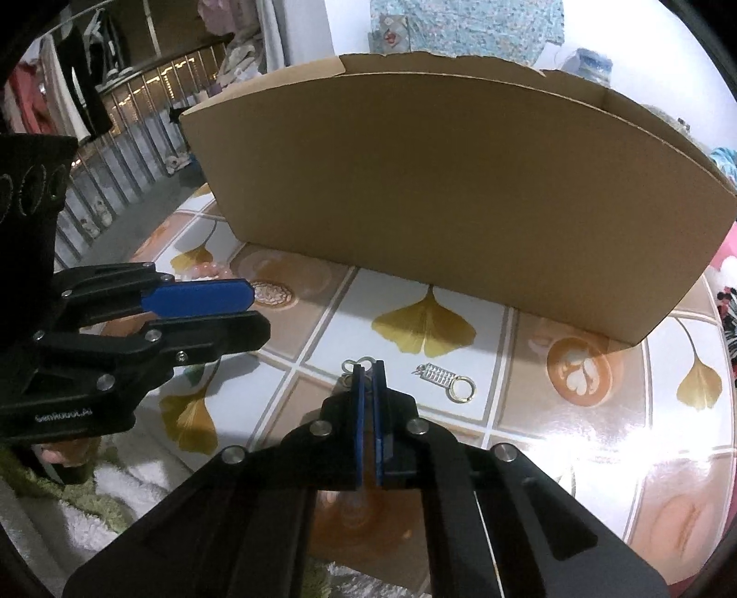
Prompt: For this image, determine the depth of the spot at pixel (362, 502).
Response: Somewhere near 0.096 m.

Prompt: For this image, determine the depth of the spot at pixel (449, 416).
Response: Somewhere near 0.113 m.

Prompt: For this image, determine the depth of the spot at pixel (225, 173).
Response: Somewhere near 0.147 m.

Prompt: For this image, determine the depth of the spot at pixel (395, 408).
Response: Somewhere near 0.088 m.

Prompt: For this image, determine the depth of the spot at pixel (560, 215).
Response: Somewhere near 0.085 m.

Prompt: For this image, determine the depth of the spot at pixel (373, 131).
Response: Somewhere near 0.093 m.

